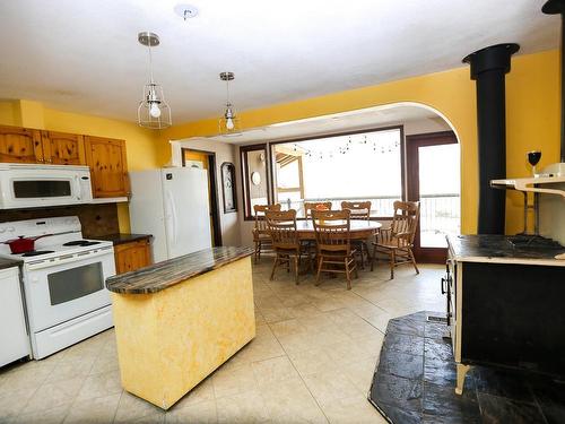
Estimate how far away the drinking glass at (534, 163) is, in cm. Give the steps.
Opposite edges: (539, 150), (532, 175)
Real size ≈ 17.3 cm
Apparent size = √((539 − 532)² + (175 − 150)²) = 26 px
Focal length ≈ 300 px
Depth = focal length × real size / apparent size = 300 × 17.3 / 26 = 199.6 cm
